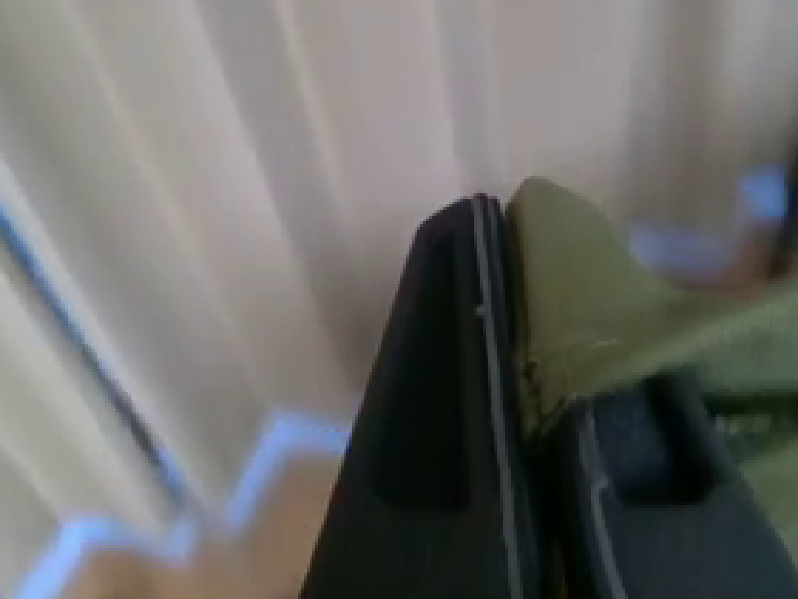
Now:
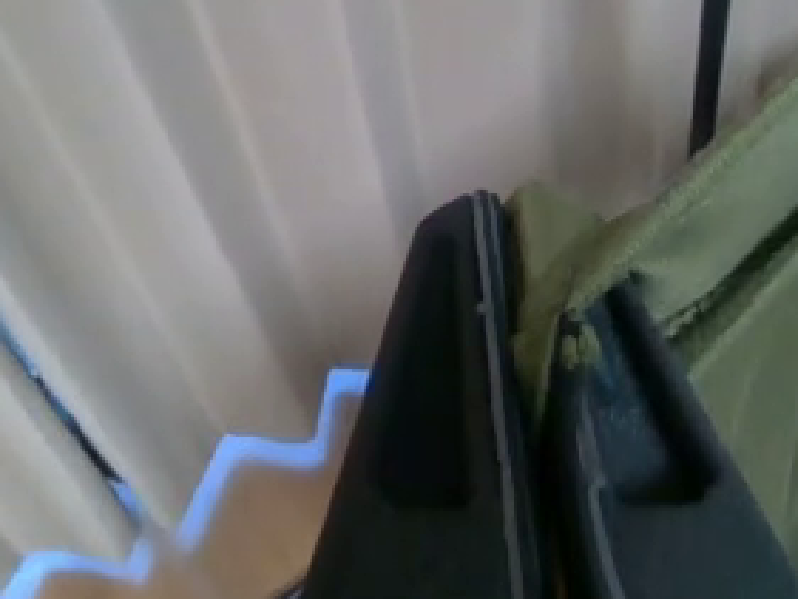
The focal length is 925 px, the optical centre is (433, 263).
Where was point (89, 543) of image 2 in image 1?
[131, 516]
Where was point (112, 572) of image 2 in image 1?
[153, 545]
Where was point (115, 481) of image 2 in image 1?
[158, 457]
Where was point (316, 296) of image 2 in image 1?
[375, 276]
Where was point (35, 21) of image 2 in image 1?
out of view
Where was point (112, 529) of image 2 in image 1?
[153, 503]
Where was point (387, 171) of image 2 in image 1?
[458, 152]
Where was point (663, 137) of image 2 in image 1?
[746, 126]
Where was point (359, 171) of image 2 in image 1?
[429, 151]
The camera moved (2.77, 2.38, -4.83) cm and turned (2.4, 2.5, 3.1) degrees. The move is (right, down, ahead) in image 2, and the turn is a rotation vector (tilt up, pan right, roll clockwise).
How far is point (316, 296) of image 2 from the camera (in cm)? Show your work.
Match in image 1: (375, 276)
Lens distortion: small
Without the rotation = (375, 276) rotated by (-2.4, -2.5, -3.1) degrees = (336, 319)
Parallax in y = 319 - 296 = 23 px
Pixels from centre = 319 - 263 = 56 px
Depth = (focal length * move down - pixels from centre * move ahead) / parallax = (925 * 2.38 - 56 * (-4.83)) / 23 = (2201.5 - (-270.48)) / 23 = 2471.98 / 23 = 107.5 cm
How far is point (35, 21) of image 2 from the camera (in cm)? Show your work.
Match in image 1: out of view, so can't triangulate
Depth by eye: about 70.5 cm
